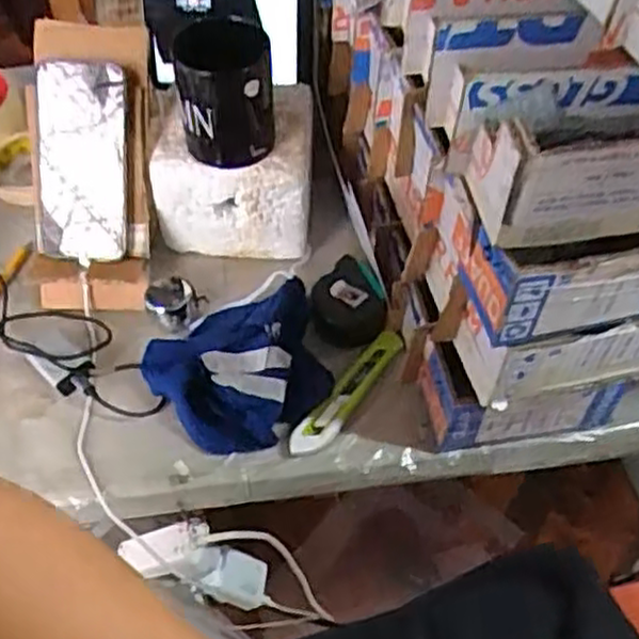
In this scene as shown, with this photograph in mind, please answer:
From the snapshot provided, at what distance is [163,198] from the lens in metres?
0.751

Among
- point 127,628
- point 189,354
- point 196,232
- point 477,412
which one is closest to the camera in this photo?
point 127,628

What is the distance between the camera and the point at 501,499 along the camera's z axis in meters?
1.490

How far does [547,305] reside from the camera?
509mm

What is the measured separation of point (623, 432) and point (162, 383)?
1.364 ft

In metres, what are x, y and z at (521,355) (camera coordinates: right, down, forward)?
(0.141, 0.026, 0.545)

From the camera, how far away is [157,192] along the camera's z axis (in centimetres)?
75.3

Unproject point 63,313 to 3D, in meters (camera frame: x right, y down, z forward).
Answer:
(-0.245, -0.005, 0.765)

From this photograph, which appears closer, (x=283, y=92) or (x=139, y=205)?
(x=139, y=205)

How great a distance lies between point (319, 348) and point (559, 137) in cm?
33.4

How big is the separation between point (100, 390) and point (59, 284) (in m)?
0.115

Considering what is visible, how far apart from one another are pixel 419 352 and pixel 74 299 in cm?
33.3

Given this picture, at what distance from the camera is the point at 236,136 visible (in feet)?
2.368

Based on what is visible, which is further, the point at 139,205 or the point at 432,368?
the point at 139,205

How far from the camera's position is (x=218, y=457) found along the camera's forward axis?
2.169 ft

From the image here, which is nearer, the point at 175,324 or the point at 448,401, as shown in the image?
the point at 448,401

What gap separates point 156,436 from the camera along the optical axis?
69.1 centimetres

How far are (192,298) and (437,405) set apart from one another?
256 millimetres

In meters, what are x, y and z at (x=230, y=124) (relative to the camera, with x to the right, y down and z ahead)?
(-0.077, -0.170, 0.712)

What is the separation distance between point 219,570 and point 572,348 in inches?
15.89

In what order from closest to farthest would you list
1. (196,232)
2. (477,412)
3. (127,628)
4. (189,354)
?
(127,628) → (477,412) → (189,354) → (196,232)

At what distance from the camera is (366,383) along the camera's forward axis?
28.02 inches

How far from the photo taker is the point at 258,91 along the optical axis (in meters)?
0.688
